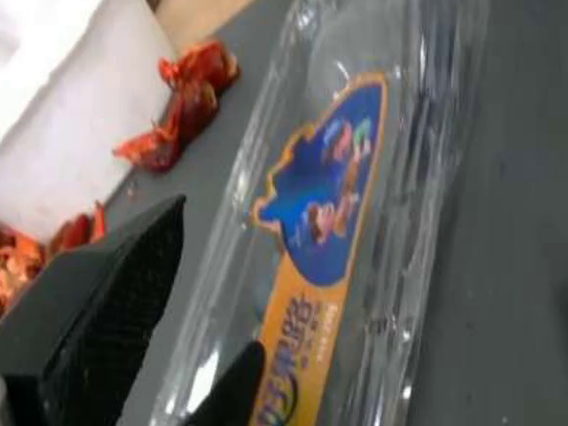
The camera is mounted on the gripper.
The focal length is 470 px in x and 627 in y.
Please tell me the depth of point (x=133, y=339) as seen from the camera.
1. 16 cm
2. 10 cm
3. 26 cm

2

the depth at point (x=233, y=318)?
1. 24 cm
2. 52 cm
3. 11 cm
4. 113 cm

1

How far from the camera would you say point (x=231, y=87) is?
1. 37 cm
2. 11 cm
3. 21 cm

1

